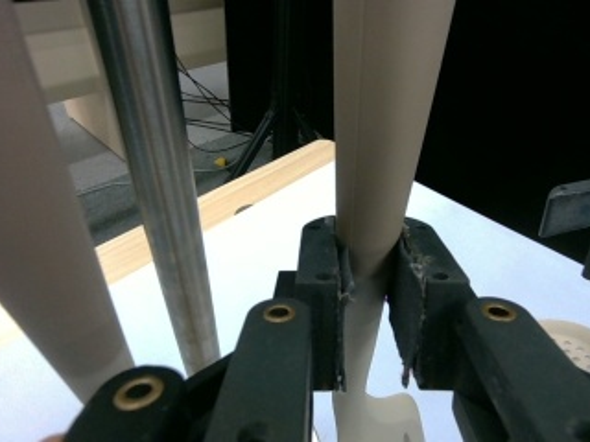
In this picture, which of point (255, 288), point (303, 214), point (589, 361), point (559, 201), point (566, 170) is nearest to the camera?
point (559, 201)

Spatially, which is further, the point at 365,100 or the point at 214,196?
the point at 214,196

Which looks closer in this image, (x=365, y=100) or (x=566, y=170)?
(x=365, y=100)

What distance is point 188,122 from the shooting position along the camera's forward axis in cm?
204.4

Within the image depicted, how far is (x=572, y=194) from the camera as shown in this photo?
170 millimetres

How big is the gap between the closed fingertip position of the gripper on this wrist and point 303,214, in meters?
0.437

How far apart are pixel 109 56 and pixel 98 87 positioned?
1719 mm

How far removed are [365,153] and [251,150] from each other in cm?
155.5

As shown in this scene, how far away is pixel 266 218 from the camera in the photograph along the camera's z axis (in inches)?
21.31

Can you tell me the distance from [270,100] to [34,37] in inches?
31.07

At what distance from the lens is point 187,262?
0.148 m

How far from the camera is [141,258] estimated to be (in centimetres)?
50.7

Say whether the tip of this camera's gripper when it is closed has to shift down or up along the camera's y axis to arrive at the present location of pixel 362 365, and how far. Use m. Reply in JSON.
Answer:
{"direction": "down", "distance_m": 0.037}

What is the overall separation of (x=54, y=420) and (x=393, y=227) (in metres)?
0.376

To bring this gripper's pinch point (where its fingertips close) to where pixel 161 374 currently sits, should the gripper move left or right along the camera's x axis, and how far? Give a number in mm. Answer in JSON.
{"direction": "left", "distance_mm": 39}

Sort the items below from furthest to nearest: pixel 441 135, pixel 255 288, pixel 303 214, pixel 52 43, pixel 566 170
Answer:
pixel 52 43, pixel 441 135, pixel 566 170, pixel 303 214, pixel 255 288

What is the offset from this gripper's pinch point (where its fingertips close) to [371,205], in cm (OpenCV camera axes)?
(-0.5, -1.1, -3.4)

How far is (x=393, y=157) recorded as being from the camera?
2.80 inches

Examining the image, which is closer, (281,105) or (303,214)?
(303,214)

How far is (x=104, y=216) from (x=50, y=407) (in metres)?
1.318

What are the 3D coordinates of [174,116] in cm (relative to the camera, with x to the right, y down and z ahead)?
(-3.3, -2.8, 11.3)

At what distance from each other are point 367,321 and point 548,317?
410mm

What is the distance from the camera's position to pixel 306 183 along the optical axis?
60.2cm

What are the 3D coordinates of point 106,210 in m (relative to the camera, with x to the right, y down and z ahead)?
(-0.711, -0.038, 1.584)

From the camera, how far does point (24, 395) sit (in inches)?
14.26

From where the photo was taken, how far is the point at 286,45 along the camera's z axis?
1.412 m

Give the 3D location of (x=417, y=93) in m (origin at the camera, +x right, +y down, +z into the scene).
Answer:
(0.020, -0.021, 0.064)
